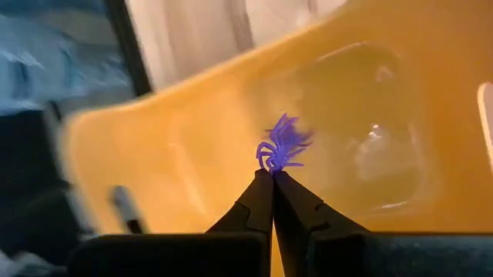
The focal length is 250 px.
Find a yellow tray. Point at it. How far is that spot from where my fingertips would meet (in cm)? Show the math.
Where the fingertips would meet: at (275, 180), depth ~ 10.9 cm
Yellow tray: at (379, 73), depth ~ 14.7 cm
Ahead = object depth - fingertip depth = 14.7 - 10.9 = 3.8 cm
Right of the fingertips ~ 6.5 cm
Down from the fingertips ~ -5.7 cm
Total distance = sqrt(ahead**2 + right**2 + down**2) = sqrt(3.8**2 + 6.5**2 + (-5.7)**2) = 9.4 cm
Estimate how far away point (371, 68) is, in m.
0.148
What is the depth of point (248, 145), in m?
0.189
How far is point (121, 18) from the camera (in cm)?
19.8
